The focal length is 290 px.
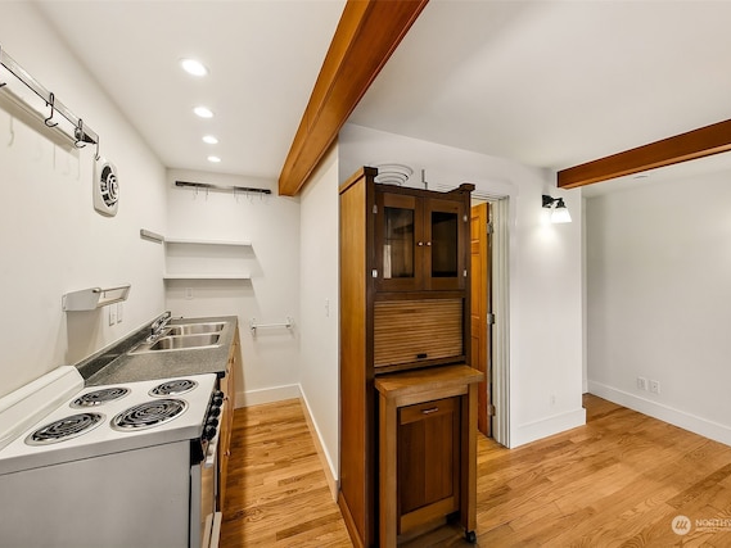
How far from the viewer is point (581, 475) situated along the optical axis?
2251 mm

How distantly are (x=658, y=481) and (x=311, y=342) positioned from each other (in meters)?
2.87

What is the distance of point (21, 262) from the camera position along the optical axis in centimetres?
103

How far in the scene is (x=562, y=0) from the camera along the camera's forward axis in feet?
3.69

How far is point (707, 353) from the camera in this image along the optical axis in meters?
2.91

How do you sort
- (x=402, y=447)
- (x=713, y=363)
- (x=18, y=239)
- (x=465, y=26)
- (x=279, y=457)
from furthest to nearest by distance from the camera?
(x=713, y=363) > (x=279, y=457) > (x=402, y=447) > (x=465, y=26) > (x=18, y=239)

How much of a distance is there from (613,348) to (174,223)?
17.3 ft

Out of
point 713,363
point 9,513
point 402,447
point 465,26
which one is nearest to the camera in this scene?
point 9,513

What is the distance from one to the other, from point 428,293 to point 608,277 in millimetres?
3227

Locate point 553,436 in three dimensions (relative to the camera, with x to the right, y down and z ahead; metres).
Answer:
(1.76, 1.54, 2.79)

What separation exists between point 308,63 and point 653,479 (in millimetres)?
3651

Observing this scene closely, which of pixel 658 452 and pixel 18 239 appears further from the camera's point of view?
pixel 658 452

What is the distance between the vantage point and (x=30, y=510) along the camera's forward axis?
83 cm

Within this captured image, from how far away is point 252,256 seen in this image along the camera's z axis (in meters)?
3.29

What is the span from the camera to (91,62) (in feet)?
4.63

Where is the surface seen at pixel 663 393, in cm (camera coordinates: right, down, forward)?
(315, 127, 317)

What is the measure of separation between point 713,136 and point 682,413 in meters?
2.67

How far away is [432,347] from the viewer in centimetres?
179

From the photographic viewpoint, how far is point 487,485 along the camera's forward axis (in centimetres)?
214

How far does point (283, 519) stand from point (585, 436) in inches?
109

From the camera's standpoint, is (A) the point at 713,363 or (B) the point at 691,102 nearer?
(B) the point at 691,102

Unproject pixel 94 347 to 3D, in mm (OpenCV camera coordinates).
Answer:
(-1525, 411, 1559)

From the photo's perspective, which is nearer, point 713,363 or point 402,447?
point 402,447
